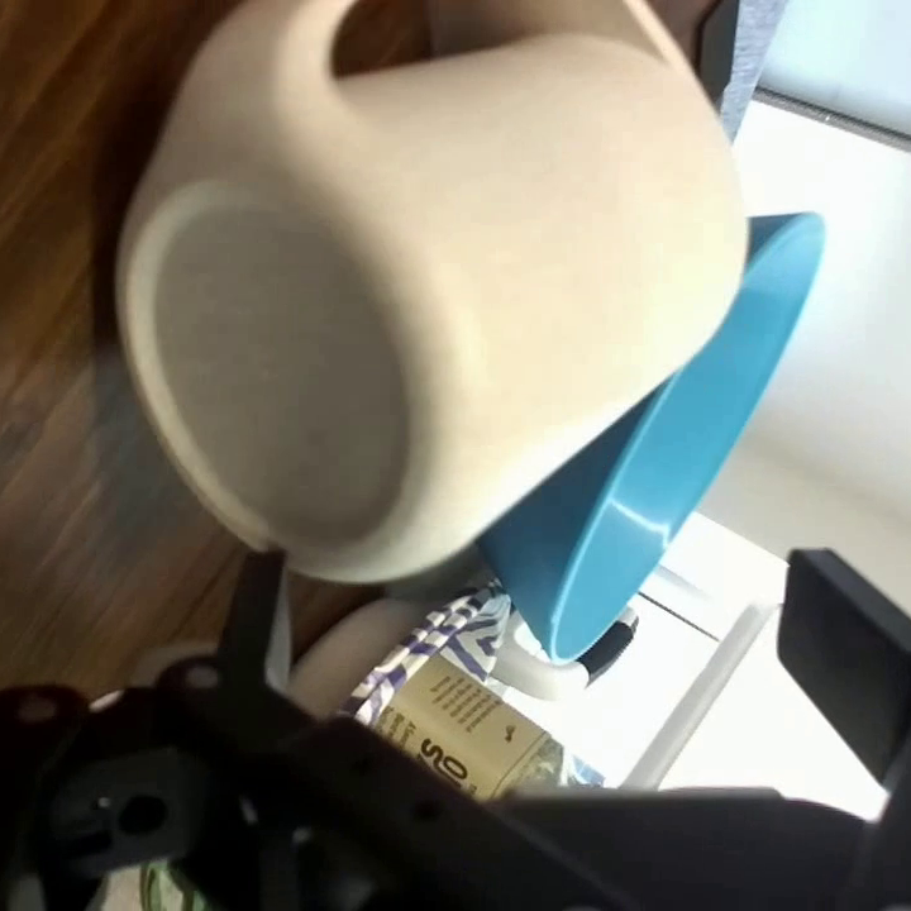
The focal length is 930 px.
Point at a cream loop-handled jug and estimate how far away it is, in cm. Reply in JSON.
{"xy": [435, 238], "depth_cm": 12.7}
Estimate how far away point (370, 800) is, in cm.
8.6
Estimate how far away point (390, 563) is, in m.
0.15
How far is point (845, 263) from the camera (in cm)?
127.9
